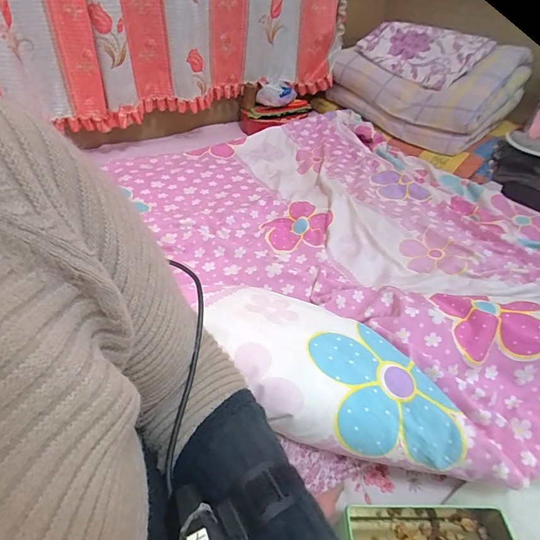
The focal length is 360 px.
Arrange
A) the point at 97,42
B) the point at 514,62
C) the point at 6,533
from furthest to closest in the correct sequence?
the point at 514,62 > the point at 97,42 > the point at 6,533

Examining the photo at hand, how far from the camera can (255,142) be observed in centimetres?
126.0

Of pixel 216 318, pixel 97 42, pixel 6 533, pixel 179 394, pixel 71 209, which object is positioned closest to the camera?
pixel 6 533

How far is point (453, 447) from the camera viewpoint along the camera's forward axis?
44.7 centimetres

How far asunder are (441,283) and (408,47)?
3.513ft

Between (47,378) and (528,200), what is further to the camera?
(528,200)

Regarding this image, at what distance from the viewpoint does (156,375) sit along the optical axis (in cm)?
27.3

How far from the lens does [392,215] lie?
0.97 metres

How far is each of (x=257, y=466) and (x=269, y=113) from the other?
1.36 metres

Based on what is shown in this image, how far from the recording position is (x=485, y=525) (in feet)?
1.59

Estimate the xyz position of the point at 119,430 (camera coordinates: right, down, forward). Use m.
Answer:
(-0.075, 0.080, 0.181)

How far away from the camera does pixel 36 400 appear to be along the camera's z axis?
0.465 ft

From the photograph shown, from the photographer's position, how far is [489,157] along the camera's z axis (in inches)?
47.79

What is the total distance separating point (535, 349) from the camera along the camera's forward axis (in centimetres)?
56.8

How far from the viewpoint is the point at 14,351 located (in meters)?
0.14

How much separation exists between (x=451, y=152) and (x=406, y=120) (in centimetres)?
20.7

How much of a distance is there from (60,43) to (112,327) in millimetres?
1141

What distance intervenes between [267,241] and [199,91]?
72.8cm

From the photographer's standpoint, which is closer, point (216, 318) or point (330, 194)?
point (216, 318)

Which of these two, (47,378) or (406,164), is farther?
(406,164)

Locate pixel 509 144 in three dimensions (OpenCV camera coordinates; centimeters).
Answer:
(78.7, -41.1, 118.7)

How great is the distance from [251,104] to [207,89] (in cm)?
25.1

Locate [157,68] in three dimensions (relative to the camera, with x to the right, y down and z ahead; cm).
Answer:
(-37.2, -67.1, 121.0)
